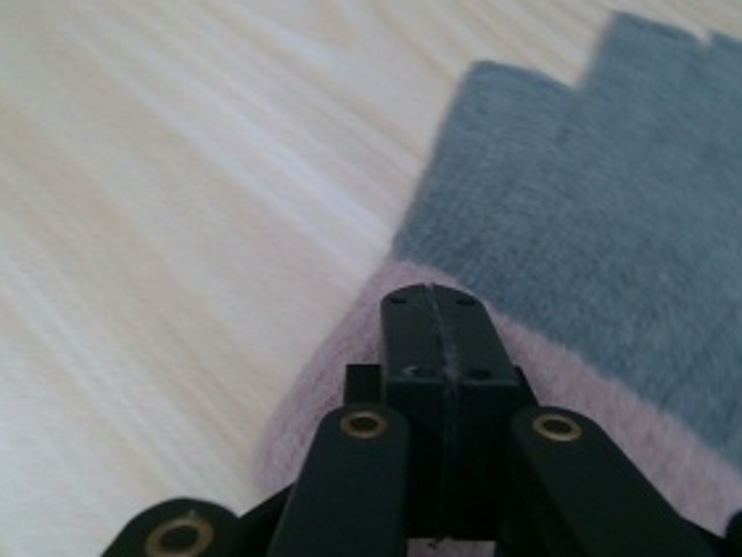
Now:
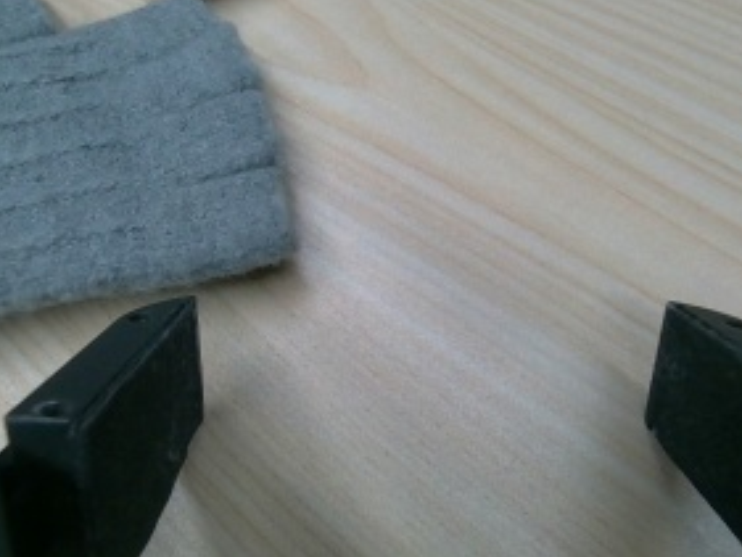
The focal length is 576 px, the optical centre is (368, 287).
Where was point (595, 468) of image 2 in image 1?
hidden
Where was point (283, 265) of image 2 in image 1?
moved
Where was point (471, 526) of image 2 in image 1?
hidden
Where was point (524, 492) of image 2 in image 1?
hidden
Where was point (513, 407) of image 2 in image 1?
hidden
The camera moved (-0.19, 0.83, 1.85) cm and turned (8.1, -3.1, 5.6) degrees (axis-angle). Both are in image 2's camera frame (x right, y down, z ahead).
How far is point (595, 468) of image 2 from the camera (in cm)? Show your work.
Same point in image 1: hidden, so can't triangulate
Estimated depth: about 9.8 cm
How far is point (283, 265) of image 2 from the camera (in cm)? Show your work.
Same point in image 1: it moved, so can't triangulate
Estimated depth: about 11.8 cm
